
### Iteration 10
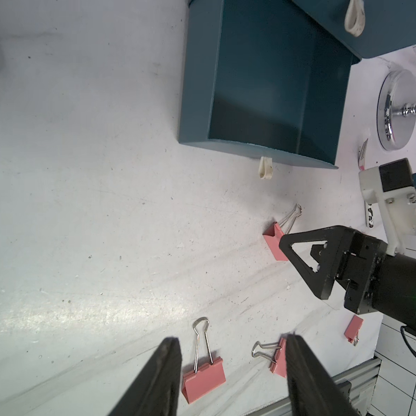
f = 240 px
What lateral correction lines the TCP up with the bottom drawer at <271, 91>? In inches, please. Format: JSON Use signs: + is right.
{"right_in": 2.2}

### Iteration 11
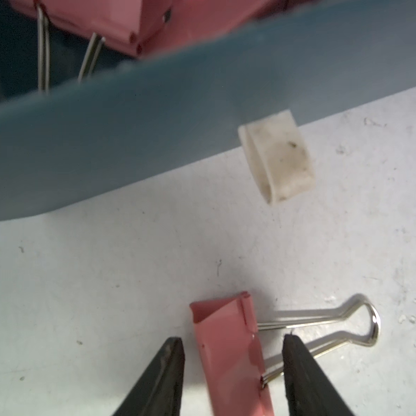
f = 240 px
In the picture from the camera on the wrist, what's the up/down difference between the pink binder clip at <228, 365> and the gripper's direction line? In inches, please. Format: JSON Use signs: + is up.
{"up_in": -0.2}
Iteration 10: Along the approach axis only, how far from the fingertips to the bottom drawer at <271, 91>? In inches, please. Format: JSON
{"answer_in": 10.0}
